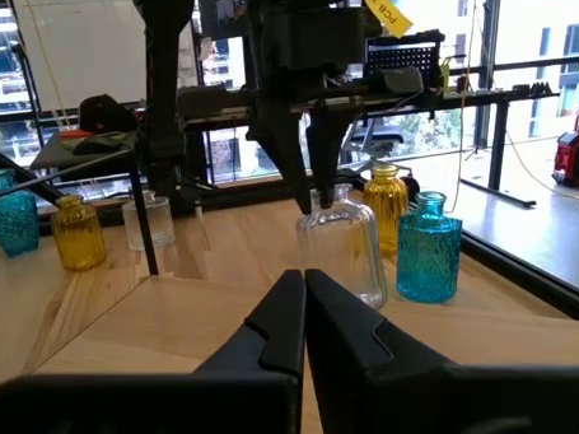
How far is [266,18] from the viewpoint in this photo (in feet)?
0.929

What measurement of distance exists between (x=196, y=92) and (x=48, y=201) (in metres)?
0.582

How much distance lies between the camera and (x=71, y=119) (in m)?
2.989

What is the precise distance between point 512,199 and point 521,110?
1032mm

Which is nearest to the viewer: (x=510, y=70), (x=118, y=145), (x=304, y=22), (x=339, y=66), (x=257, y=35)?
(x=304, y=22)

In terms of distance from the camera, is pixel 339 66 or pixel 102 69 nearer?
pixel 339 66

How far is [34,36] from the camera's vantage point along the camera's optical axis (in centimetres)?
279.3

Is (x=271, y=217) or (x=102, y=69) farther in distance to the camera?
(x=102, y=69)

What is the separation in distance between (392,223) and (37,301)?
1.486ft

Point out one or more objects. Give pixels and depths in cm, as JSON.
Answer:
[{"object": "held vase", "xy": [344, 251], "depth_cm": 30.2}]

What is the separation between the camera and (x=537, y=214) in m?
2.947

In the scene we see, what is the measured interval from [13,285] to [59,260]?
3.10 inches

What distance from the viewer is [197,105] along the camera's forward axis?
0.895 ft

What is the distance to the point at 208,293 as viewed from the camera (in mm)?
394

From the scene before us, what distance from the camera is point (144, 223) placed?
41.7cm

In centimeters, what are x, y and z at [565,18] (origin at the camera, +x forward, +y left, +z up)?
(390.4, -251.1, 181.2)

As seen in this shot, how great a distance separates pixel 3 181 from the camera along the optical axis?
61.3 centimetres

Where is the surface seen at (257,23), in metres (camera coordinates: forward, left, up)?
(0.293, 0.023, 0.138)
